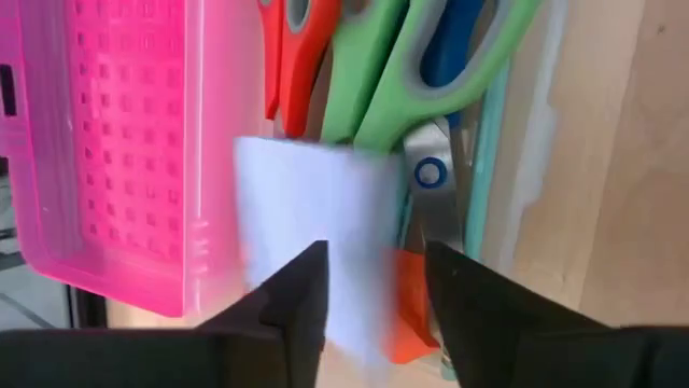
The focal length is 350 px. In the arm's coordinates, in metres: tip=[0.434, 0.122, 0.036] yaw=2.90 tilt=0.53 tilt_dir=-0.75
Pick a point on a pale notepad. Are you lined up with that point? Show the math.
Pale notepad: pixel (304, 205)
Spot straight below the gripper: (394, 248)
Error right in the image ≈ -0.031 m
Error up in the image ≈ 0.014 m
Image right, in the arm's axes = (cos(yaw), sin(yaw)) = (cos(2.90), sin(2.90)) = (-0.971, 0.239)
Image up, in the arm's axes = (-sin(yaw), cos(yaw)) = (-0.239, -0.971)
Move = error right × image right + error up × image up = -0.031 × (-0.971, 0.239) + 0.014 × (-0.239, -0.971) = (0.027, -0.021) m
New position = tip + move = (0.434, 0.122) + (0.027, -0.021) = (0.461, 0.101) m
Length of the move = √(0.027² + (-0.021)²) = 0.034 m
Lined up (within 0.02 m)? 0.034 ≥ 0.02, so no
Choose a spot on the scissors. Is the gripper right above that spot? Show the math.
Scissors: pixel (415, 65)
Spot straight below the gripper: (394, 248)
Error right in the image ≈ 0.010 m
Error up in the image ≈ 0.058 m
Image right, in the arm's axes = (cos(yaw), sin(yaw)) = (cos(2.90), sin(2.90)) = (-0.971, 0.239)
Image up, in the arm's axes = (-sin(yaw), cos(yaw)) = (-0.239, -0.971)
Move = error right × image right + error up × image up = 0.010 × (-0.971, 0.239) + 0.058 × (-0.239, -0.971) = (-0.024, -0.054) m
New position = tip + move = (0.434, 0.122) + (-0.024, -0.054) = (0.410, 0.068) m
Length of the move = √((-0.024)² + (-0.054)²) = 0.059 m
Lined up (within 0.02 m)? 0.059 ≥ 0.02, so no
